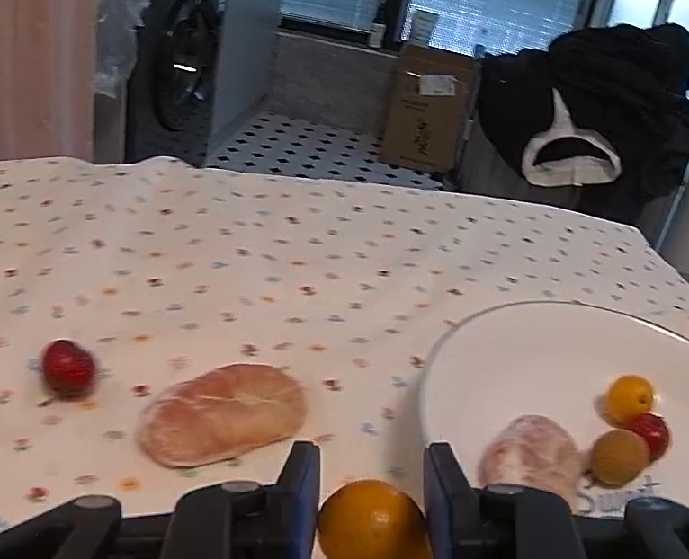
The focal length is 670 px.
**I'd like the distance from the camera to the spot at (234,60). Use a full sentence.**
Judging by eye, the spot at (234,60) is 89.4 inches from the camera.

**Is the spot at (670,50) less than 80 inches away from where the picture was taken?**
yes

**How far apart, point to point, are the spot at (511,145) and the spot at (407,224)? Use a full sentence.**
As the crow flies, the spot at (511,145) to the spot at (407,224) is 30.0 inches.

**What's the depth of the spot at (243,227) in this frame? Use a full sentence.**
The spot at (243,227) appears at a camera distance of 16.4 inches.

